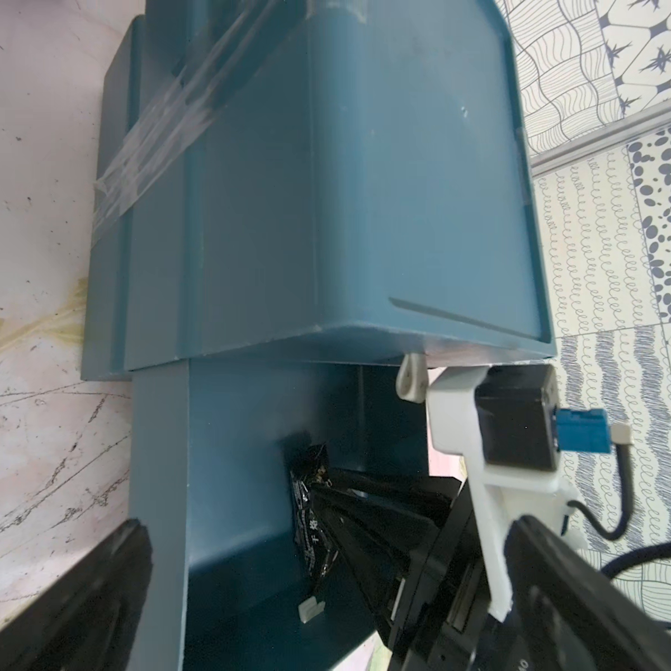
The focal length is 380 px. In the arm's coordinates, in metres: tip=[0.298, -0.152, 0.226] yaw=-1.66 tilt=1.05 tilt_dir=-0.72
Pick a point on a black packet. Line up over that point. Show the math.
Black packet: at (307, 529)
Where the gripper would land: (91, 492)
Offset right in the image ≈ 0.125 m
Offset up in the image ≈ -0.028 m
Image right, in the arm's axes = (cos(yaw), sin(yaw)) = (cos(-1.66), sin(-1.66)) = (-0.089, -0.996)
Image up, in the arm's axes = (-sin(yaw), cos(yaw)) = (0.996, -0.089)
Move = offset right * image right + offset up * image up = 0.125 * (-0.089, -0.996) + (-0.028) * (0.996, -0.089) = (-0.039, -0.122) m
New position = tip + move = (0.298, -0.152) + (-0.039, -0.122) = (0.259, -0.274) m
Length of the move = sqrt((-0.039)^2 + (-0.122)^2) = 0.128 m
Already lined up (within 0.02 m)? 0.128 >= 0.02, so no
